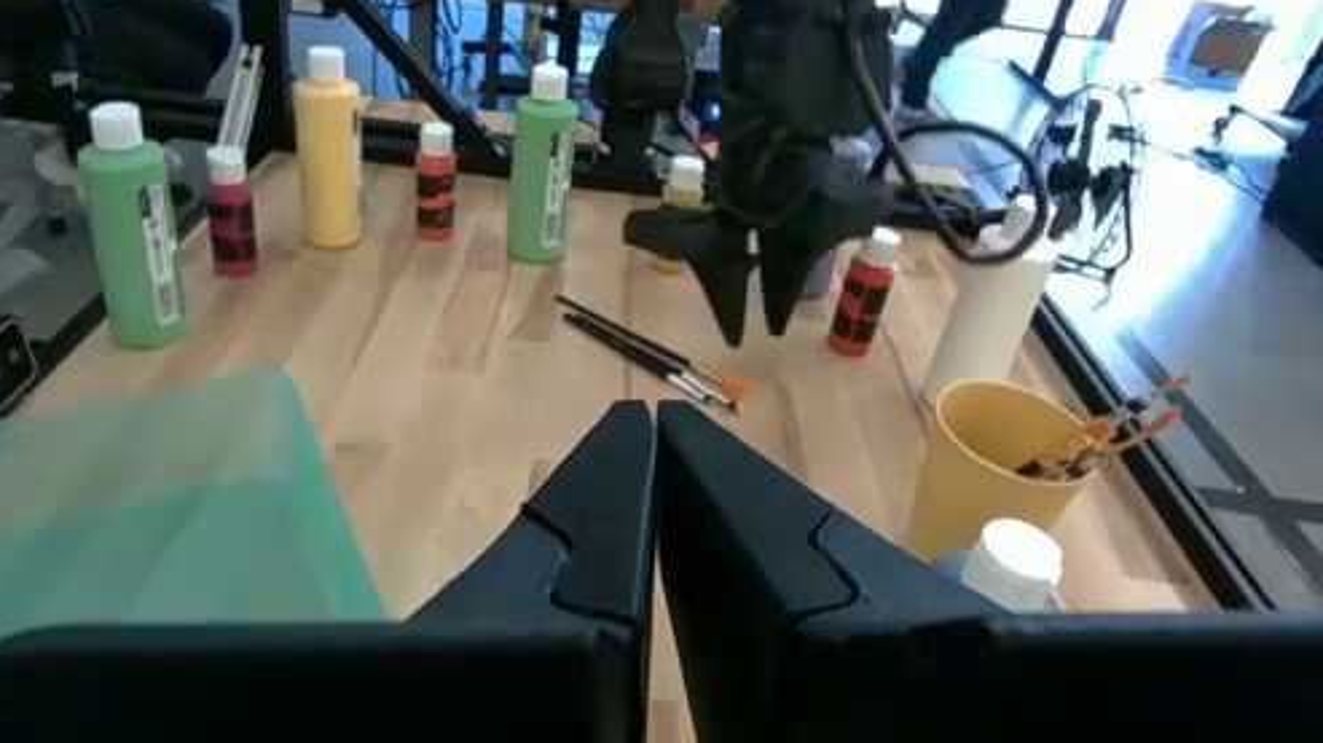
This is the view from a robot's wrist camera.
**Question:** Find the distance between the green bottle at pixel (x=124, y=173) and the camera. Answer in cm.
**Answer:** 53.3 cm

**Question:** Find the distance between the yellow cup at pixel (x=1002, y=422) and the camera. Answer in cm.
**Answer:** 47.7 cm

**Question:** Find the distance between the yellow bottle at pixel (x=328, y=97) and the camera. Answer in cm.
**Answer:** 66.5 cm

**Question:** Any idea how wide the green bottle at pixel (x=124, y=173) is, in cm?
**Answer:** 5.0 cm

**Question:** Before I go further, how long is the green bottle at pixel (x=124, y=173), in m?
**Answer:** 0.164 m

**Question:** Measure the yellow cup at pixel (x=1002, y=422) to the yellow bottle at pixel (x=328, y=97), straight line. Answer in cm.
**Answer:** 51.4 cm

